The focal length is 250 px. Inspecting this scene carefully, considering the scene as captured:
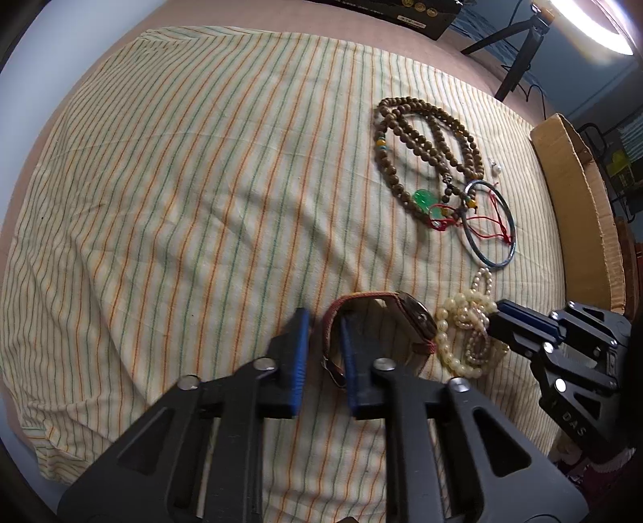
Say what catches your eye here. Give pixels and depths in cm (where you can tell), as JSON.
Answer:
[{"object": "cardboard box wall", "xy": [579, 201]}, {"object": "loose pearl", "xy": [498, 168], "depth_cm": 17.2}, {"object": "green pendant", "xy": [422, 197], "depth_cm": 14.8}, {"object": "blue bangle", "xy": [496, 265]}, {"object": "watch", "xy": [418, 318], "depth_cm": 11.2}, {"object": "brown wooden bead necklace", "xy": [426, 133]}]

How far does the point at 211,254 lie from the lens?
116 millimetres

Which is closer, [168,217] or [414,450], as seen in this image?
[414,450]

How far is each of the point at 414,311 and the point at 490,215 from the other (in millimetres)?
116

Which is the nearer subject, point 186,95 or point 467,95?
point 186,95

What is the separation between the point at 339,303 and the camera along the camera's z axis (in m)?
0.12

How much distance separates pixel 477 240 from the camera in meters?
0.15

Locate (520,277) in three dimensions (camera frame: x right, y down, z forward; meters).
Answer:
(0.163, 0.020, 0.156)

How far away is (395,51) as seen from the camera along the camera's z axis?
0.665 feet

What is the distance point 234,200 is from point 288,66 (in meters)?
0.13

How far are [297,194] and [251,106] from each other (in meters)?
0.08

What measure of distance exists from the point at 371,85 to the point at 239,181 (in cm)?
14.0

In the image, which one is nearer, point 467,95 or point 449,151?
point 449,151

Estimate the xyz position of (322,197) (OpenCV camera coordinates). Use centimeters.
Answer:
(0.0, -3.1, 13.5)

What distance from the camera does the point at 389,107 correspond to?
6.51 inches

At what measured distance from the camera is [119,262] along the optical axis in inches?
4.05

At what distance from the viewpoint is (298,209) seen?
0.13 metres

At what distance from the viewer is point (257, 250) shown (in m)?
0.12
